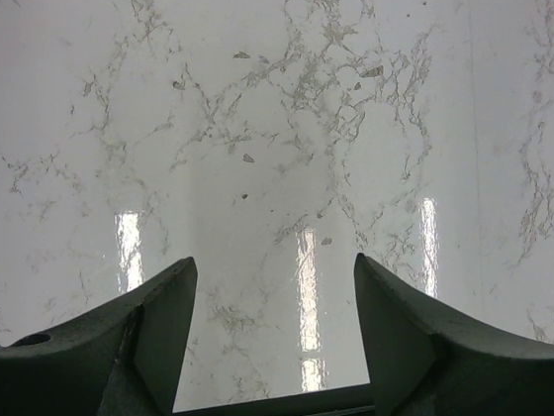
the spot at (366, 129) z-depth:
15 in
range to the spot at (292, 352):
14 in
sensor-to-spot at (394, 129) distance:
15 in
